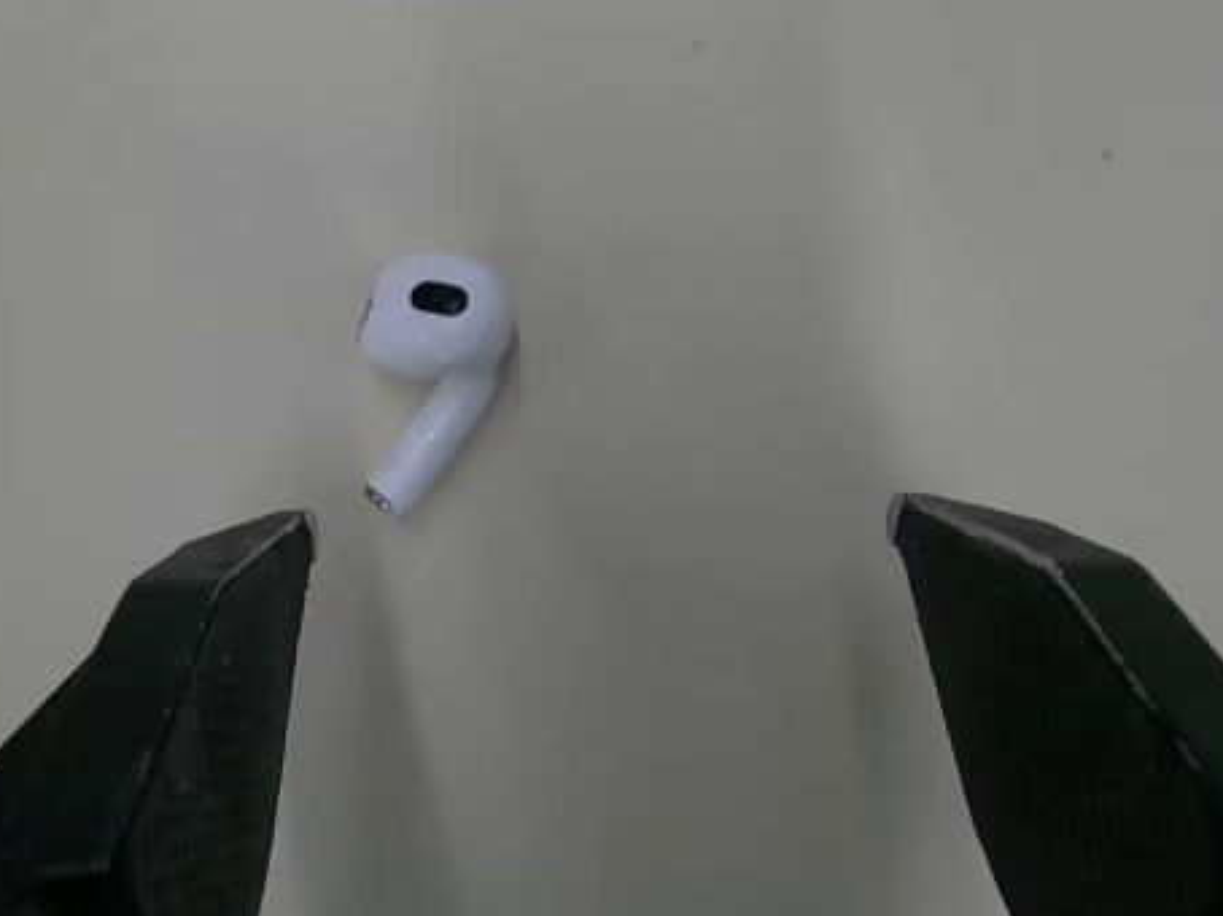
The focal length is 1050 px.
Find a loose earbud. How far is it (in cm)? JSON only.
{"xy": [429, 335], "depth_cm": 11.9}
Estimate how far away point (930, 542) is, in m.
0.101
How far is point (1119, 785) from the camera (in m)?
0.066
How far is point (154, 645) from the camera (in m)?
0.071
